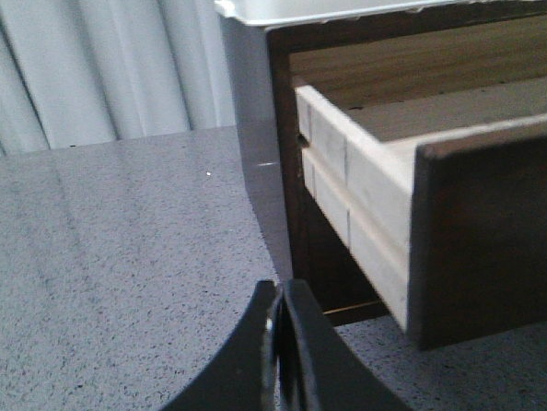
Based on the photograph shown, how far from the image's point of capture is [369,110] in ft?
1.168

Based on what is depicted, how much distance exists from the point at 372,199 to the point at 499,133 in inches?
2.04

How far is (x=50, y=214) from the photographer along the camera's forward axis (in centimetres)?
53.8

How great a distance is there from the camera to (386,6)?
24.7cm

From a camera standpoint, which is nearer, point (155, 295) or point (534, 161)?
point (534, 161)

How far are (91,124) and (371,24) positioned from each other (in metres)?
0.601

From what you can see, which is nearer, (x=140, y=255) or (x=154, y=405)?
(x=154, y=405)

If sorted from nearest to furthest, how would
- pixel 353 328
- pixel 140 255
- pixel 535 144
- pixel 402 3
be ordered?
pixel 535 144
pixel 402 3
pixel 353 328
pixel 140 255

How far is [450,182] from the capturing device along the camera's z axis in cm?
12.8

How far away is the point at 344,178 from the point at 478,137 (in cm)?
7.4

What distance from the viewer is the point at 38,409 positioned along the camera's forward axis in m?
0.294

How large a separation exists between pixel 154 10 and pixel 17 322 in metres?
0.479

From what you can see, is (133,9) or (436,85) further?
(133,9)

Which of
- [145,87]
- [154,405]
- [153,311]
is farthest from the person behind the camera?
[145,87]

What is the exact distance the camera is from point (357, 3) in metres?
0.243

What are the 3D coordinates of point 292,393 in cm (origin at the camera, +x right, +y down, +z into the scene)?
(0.3, 3.3, 8.3)

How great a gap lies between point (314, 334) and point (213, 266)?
331 mm

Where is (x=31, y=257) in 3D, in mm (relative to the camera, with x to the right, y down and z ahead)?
(-237, 51, 457)

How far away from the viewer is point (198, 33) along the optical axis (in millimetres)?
688

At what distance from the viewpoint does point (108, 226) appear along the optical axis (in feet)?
1.636

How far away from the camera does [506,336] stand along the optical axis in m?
0.305

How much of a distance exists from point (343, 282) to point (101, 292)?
21.0cm

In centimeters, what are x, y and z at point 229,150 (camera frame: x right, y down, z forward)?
(-6.4, -8.1, 66.4)
